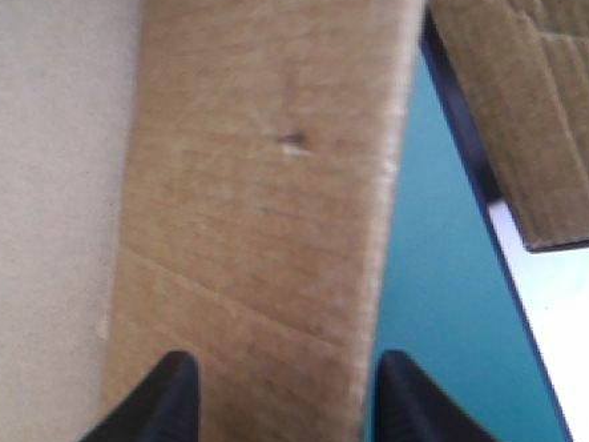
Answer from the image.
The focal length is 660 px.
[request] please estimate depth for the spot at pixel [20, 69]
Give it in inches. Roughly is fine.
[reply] 8
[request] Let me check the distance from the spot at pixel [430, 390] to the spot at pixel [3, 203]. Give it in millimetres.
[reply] 149
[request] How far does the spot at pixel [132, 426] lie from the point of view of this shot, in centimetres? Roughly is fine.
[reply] 9
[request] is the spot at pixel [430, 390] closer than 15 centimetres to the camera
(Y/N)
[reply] Y
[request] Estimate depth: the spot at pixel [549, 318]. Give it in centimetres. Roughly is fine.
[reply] 22
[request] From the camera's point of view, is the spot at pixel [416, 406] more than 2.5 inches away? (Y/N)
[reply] Y
